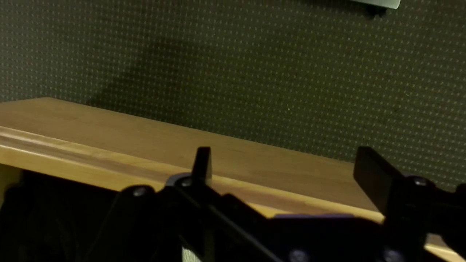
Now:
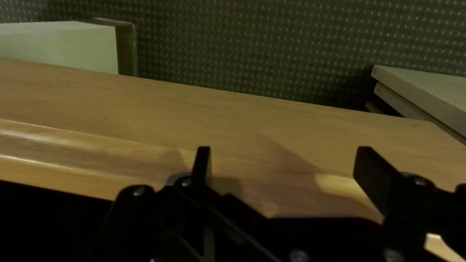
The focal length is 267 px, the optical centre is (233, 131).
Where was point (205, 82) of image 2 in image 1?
hidden
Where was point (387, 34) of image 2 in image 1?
hidden
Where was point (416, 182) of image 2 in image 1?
on the gripper
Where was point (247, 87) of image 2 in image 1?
hidden
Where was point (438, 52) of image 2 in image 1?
hidden
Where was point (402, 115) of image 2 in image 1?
hidden
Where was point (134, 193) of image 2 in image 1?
on the gripper
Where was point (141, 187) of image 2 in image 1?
on the gripper
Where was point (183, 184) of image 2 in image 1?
on the gripper
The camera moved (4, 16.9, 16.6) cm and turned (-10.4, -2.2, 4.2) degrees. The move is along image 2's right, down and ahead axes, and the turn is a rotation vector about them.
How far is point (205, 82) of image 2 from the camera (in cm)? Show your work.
Same point in image 1: hidden, so can't triangulate
Depth ≈ 90.5 cm
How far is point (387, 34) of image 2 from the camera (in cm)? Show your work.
Same point in image 1: hidden, so can't triangulate
Depth ≈ 77.2 cm
